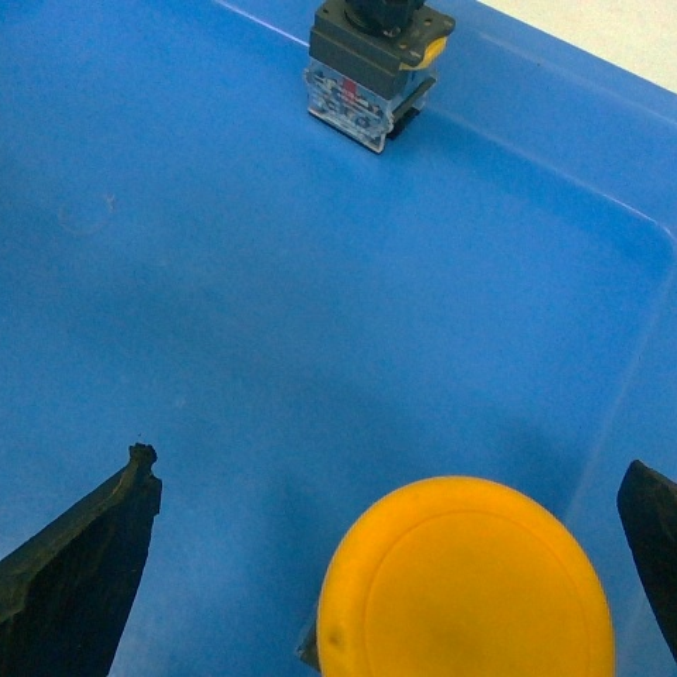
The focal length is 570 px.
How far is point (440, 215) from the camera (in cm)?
18.9
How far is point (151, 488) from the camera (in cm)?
9.8
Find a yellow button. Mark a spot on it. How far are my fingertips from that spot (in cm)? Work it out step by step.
Where the fingertips would meet: pixel (386, 480), depth: about 10.1 cm
Yellow button: pixel (464, 581), depth: about 7.3 cm
Ahead = object depth - fingertip depth = 7.3 - 10.1 = -2.8 cm
Right of the fingertips: about 0.8 cm
Down from the fingertips: about 0.7 cm
Straight-line distance = sqrt(ahead^2 + right^2 + down^2) = sqrt((-2.8)^2 + 0.8^2 + 0.7^2) = 3.0 cm
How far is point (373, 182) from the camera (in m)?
0.193
